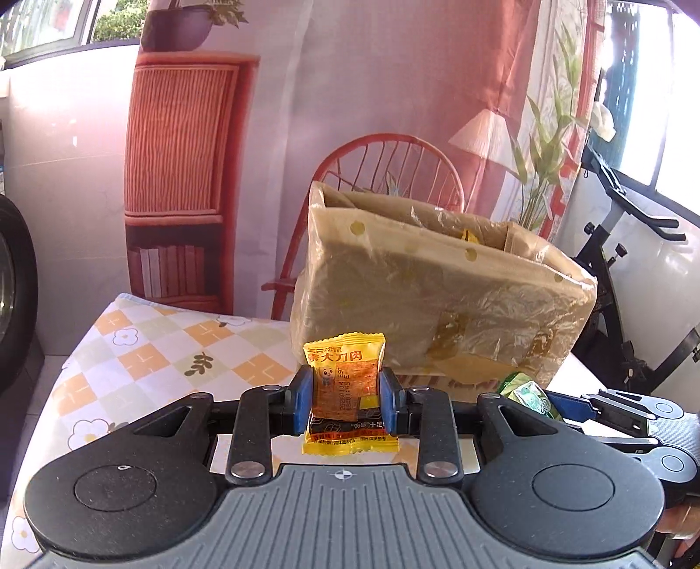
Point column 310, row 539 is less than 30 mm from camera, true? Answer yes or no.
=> no
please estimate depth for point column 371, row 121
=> roughly 551 mm
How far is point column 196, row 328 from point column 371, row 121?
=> roughly 471 mm
